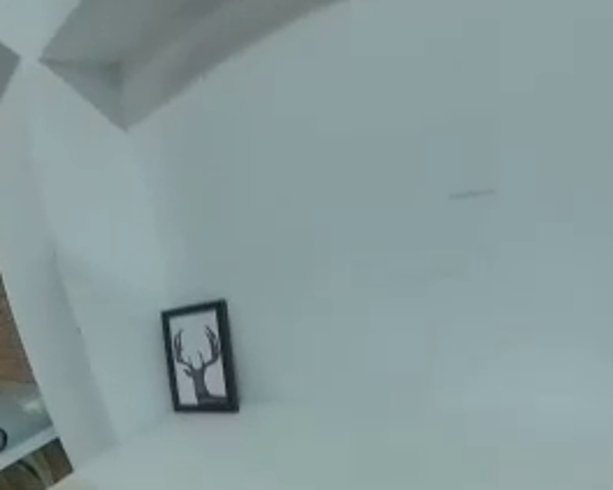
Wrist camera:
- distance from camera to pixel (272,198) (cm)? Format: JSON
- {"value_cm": 54.4}
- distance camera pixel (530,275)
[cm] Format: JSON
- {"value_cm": 37.6}
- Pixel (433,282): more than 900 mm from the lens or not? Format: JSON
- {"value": false}
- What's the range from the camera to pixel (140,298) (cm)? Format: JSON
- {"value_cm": 64.1}
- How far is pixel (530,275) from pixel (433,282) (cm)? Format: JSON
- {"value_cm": 11.8}
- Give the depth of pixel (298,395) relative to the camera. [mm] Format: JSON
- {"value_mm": 544}
